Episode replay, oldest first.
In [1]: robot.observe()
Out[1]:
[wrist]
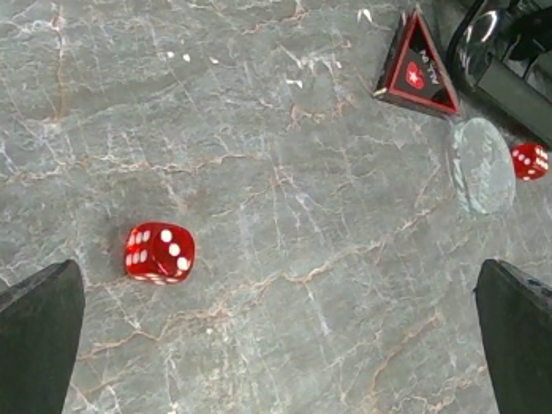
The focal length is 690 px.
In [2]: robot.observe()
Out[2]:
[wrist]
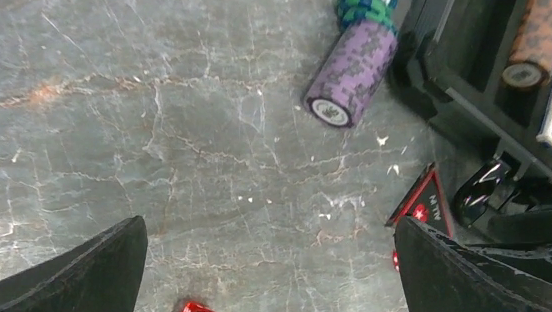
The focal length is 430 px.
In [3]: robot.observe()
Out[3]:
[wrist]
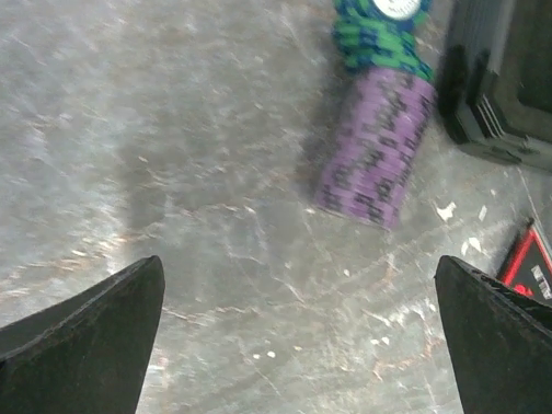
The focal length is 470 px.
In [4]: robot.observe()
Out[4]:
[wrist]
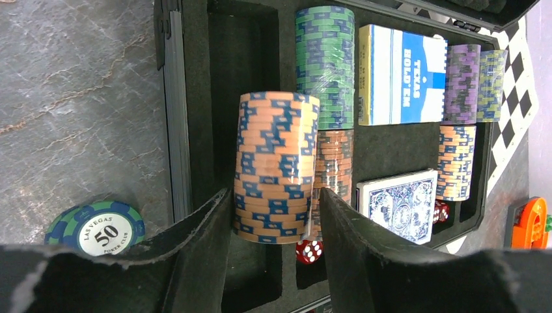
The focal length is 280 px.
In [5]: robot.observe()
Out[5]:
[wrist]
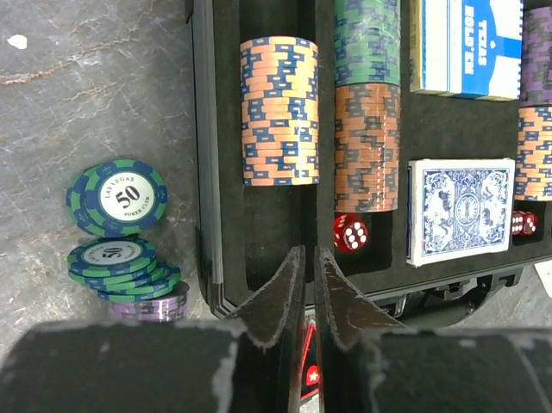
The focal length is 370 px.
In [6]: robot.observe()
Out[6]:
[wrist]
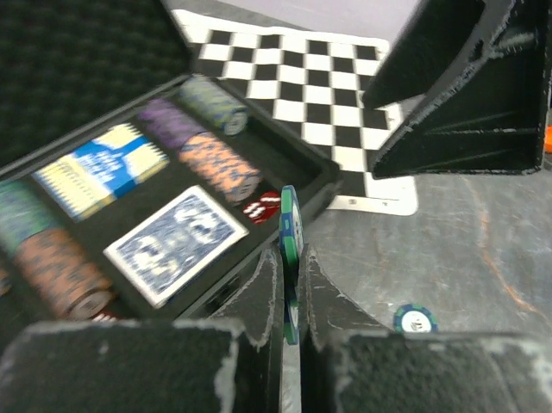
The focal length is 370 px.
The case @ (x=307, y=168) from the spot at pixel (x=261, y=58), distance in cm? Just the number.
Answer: 24.3
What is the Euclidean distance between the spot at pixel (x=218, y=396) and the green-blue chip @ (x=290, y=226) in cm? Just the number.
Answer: 10.2
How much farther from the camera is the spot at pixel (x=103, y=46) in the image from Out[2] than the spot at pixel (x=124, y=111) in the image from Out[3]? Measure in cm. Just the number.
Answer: 3.4
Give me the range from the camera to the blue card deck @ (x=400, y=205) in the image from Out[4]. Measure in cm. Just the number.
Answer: 22.1
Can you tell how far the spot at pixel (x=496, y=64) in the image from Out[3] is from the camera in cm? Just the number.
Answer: 19.6
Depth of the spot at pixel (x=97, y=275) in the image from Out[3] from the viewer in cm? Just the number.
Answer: 22.0
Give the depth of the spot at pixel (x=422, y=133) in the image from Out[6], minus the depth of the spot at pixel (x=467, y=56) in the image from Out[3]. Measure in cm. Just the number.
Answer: -3.9
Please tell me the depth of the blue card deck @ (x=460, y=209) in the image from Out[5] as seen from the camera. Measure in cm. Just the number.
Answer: 23.2
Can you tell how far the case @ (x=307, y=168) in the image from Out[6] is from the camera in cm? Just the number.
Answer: 38.1
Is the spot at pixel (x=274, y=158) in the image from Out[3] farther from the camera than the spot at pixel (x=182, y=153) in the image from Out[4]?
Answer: Yes
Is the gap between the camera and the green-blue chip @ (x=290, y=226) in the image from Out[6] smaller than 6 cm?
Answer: No
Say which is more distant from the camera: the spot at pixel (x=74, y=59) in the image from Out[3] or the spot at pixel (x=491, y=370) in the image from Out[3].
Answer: spot at pixel (x=74, y=59) in the image from Out[3]
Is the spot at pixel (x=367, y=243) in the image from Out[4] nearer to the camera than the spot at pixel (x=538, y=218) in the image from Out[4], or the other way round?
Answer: spot at pixel (x=367, y=243) in the image from Out[4]
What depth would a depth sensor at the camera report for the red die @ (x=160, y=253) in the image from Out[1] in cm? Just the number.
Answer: 22.4
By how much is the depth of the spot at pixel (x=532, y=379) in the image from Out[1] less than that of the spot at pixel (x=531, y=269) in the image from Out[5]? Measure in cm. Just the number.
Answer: 24.7
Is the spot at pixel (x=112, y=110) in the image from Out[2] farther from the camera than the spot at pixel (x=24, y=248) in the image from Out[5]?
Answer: Yes
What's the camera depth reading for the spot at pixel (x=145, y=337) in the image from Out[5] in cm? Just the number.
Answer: 3.4
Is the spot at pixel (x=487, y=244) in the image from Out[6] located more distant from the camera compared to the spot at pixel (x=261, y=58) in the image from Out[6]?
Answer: No
